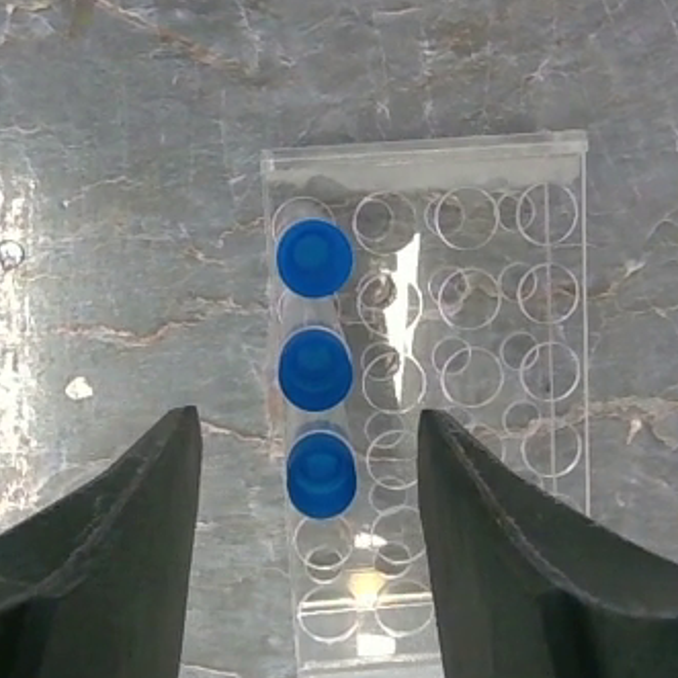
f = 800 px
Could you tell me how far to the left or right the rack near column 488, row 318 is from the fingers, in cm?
It comes to 4.9 centimetres to the right.
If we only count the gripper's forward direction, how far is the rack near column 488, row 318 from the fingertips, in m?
Still 0.063 metres.
